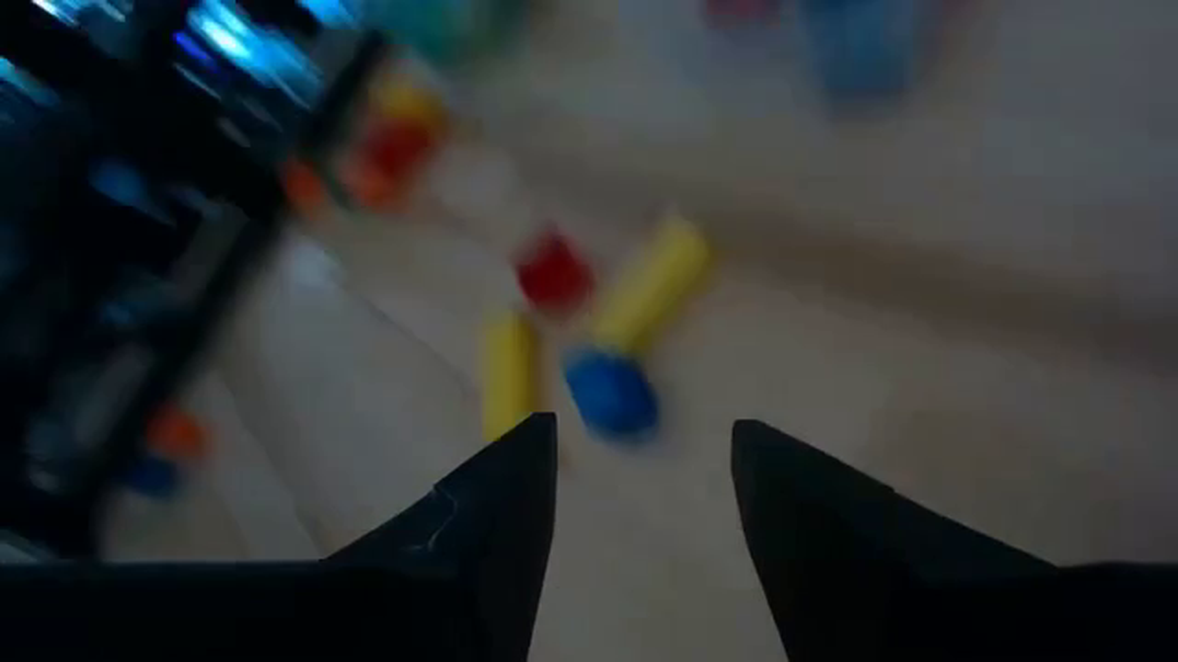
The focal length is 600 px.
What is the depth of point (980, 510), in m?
0.179
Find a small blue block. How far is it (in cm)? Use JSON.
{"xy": [612, 388], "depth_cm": 23.7}
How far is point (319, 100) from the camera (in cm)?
58.8
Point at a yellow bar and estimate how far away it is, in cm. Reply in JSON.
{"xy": [648, 295], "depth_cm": 26.8}
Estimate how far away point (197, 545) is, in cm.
44.0
